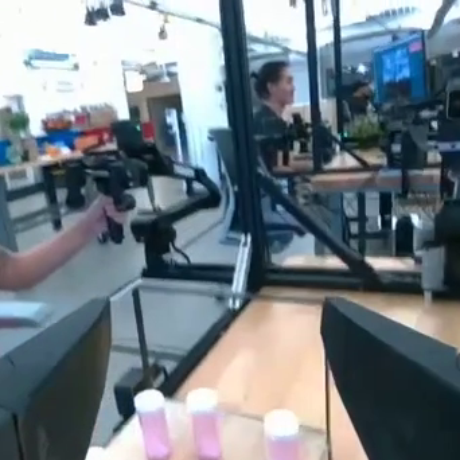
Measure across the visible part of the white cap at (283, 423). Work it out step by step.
True size ≈ 2.7 cm
Opposite edges: (264, 423), (297, 423)
Apparent size = 297 - 264 = 33 px
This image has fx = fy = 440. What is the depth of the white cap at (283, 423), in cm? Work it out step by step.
Distance from the camera = focal length × true size / apparent size = 440 × 2.7 / 33 = 36.0 cm
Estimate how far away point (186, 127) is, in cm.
468.9
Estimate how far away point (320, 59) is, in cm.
242.4
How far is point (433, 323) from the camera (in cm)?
66.1
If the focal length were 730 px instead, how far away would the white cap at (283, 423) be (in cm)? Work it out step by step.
Distance from the camera = focal length × true size / apparent size = 730 × 2.7 / 33 = 59.7 cm
